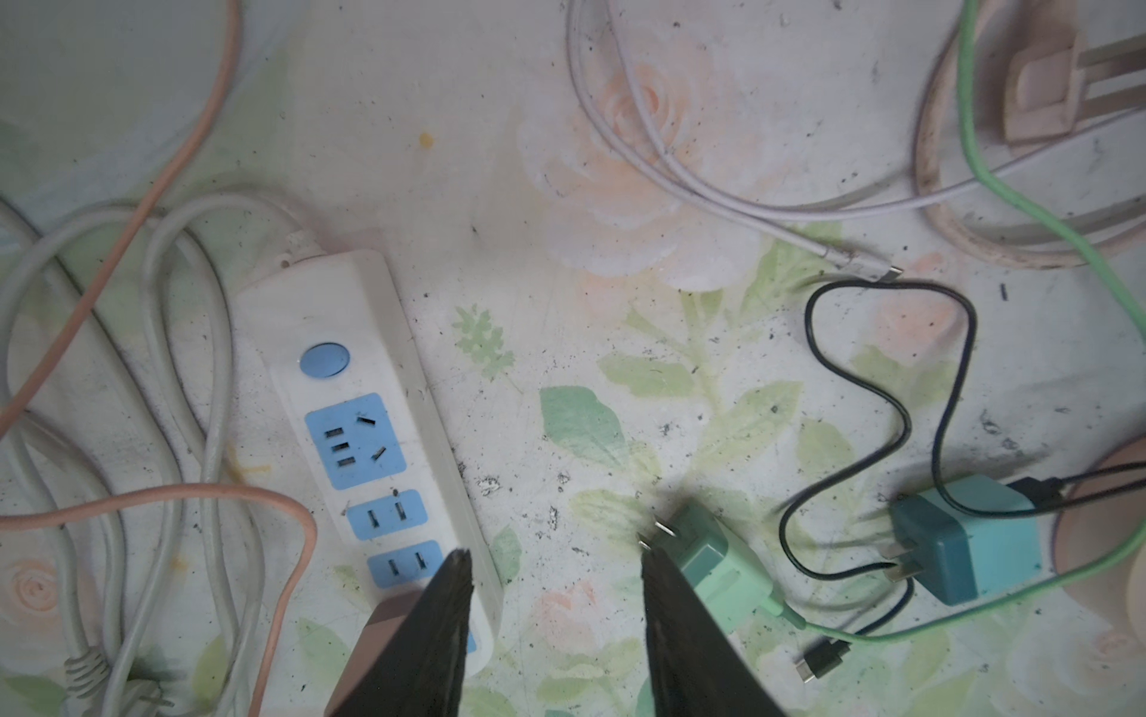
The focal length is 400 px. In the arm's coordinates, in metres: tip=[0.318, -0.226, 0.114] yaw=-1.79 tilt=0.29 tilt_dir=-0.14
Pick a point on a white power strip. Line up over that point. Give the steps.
White power strip: at (366, 447)
Going straight down, the gripper lands at: (559, 418)
Gap right in the picture ≈ -0.081 m
Gap up in the picture ≈ -0.002 m
Picture right, in the arm's axes = (cos(yaw), sin(yaw)) = (cos(-1.79), sin(-1.79)) = (-0.217, -0.976)
Picture up, in the arm's axes = (-sin(yaw), cos(yaw)) = (0.976, -0.217)
Move = gap right × picture right + gap up × picture up = -0.081 × (-0.217, -0.976) + (-0.002) × (0.976, -0.217) = (0.016, 0.079) m
New position = tip + move = (0.318, -0.226) + (0.016, 0.079) = (0.334, -0.147) m
Distance to move = √(0.016² + 0.079²) = 0.081 m
Lined up before the move (within 0.02 m)? 0.081 ≥ 0.02, so no
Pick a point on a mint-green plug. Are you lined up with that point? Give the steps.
Mint-green plug: at (714, 571)
Going straight down, the gripper lands at: (559, 418)
Gap right in the picture ≈ 0.069 m
Gap up in the picture ≈ -0.058 m
Picture right, in the arm's axes = (cos(yaw), sin(yaw)) = (cos(-1.79), sin(-1.79)) = (-0.217, -0.976)
Picture up, in the arm's axes = (-sin(yaw), cos(yaw)) = (0.976, -0.217)
Move = gap right × picture right + gap up × picture up = 0.069 × (-0.217, -0.976) + (-0.058) × (0.976, -0.217) = (-0.072, -0.055) m
New position = tip + move = (0.318, -0.226) + (-0.072, -0.055) = (0.246, -0.281) m
Distance to move = √((-0.072)² + (-0.055)²) = 0.091 m
Lined up (within 0.02 m)? 0.091 ≥ 0.02, so no
